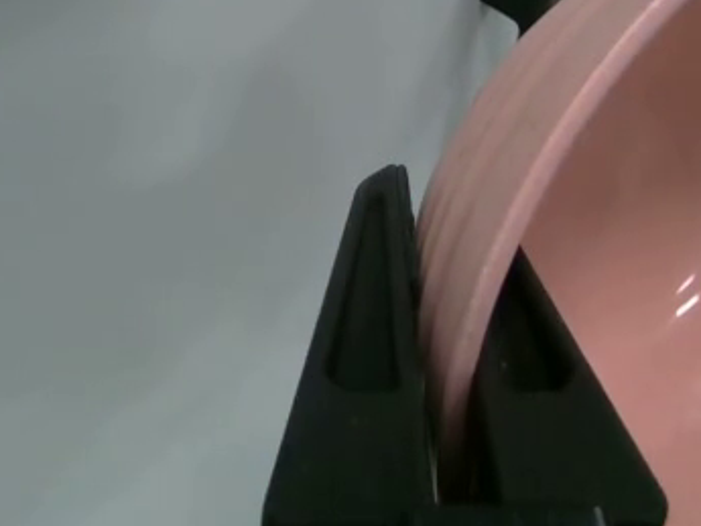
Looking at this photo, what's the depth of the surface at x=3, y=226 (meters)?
I'd say 0.170 meters.
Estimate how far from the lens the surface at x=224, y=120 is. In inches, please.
Depth: 7.7 inches.
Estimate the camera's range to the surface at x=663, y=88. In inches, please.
Its depth is about 5.4 inches.
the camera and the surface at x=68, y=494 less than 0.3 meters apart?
yes
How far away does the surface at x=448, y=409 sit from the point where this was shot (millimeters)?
Around 84 millimeters.
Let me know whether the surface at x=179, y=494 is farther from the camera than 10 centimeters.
yes
